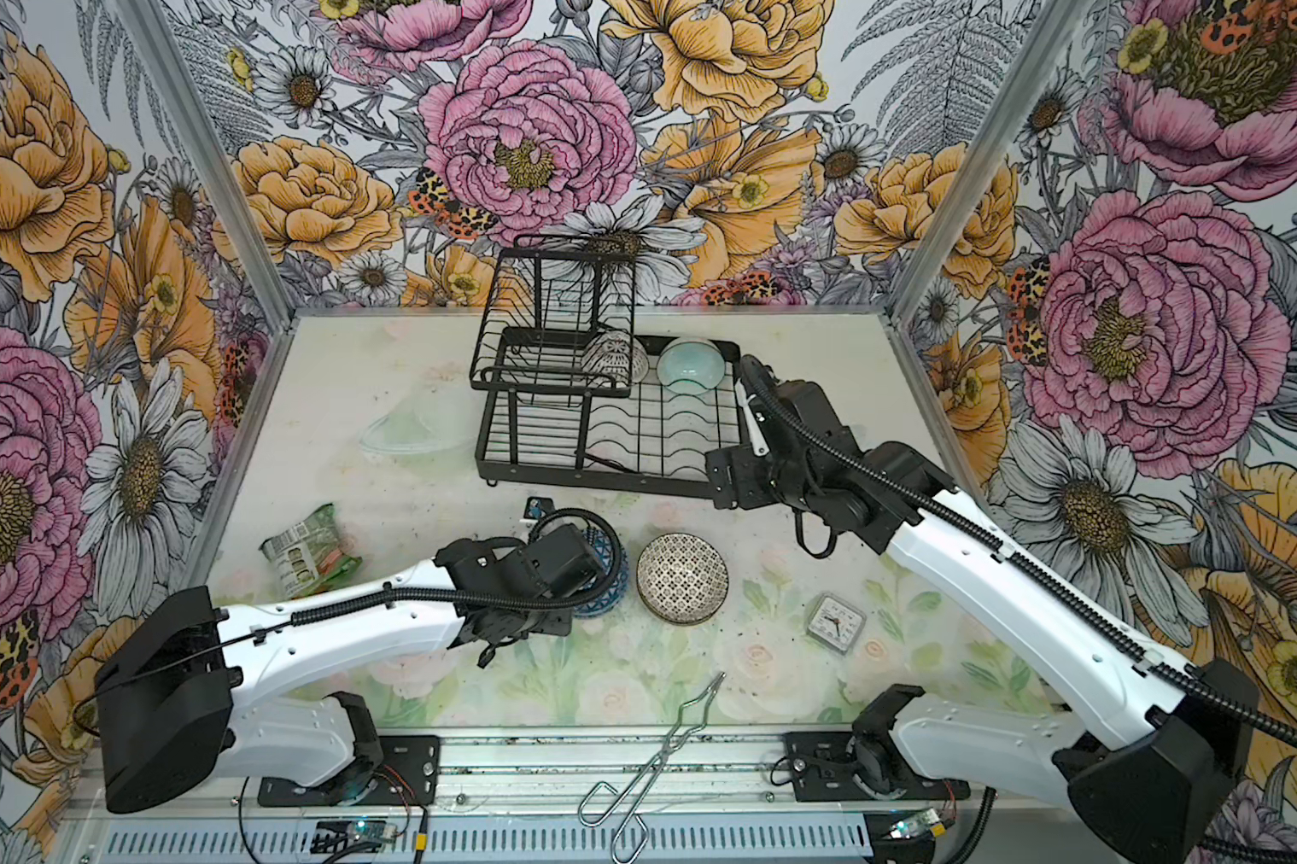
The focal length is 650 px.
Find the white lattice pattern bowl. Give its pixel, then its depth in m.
(628, 361), 0.833 m
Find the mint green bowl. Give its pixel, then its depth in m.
(677, 368), 1.095 m
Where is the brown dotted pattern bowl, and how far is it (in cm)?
(683, 579), 87.6 cm
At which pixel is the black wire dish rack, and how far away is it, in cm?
(563, 379), 87.0 cm
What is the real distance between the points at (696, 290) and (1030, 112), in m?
0.568
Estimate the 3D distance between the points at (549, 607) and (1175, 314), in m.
0.764
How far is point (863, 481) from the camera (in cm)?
51.9
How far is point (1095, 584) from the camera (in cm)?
82.6
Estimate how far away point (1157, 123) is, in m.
0.738
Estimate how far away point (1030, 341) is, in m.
0.939
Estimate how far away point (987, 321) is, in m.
1.037
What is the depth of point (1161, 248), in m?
0.735
